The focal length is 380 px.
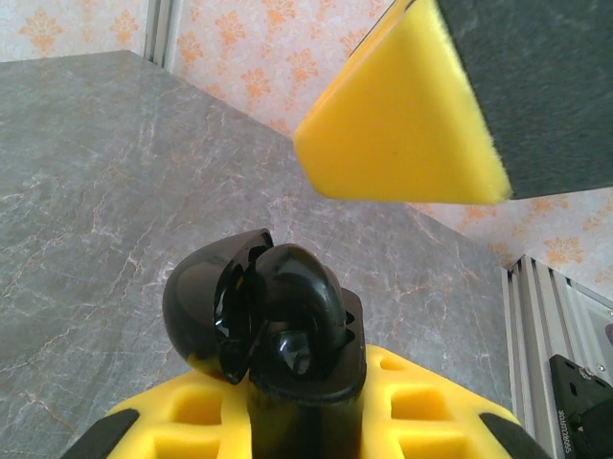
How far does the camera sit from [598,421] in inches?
12.93

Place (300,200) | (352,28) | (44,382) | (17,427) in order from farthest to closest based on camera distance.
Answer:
(352,28), (300,200), (44,382), (17,427)

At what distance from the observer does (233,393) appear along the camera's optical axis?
0.215ft

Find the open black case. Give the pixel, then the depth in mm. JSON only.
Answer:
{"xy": [278, 316], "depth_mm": 69}

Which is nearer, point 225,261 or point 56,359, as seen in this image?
point 225,261

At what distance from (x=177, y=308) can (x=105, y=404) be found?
0.22 meters

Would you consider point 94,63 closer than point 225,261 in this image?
No

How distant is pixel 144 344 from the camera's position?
0.880 feet

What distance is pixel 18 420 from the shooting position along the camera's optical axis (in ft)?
0.69

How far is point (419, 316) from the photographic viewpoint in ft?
1.30

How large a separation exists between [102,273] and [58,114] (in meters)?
0.25

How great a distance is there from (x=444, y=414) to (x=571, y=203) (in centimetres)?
60.8

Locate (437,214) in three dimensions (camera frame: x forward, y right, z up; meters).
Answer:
(0.628, 0.226, 0.026)

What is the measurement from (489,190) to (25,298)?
0.31 metres

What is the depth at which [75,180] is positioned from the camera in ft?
1.20

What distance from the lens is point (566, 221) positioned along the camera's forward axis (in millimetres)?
555

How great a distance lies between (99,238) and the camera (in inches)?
12.73

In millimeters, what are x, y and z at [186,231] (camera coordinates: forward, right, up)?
(368, -113, -2)
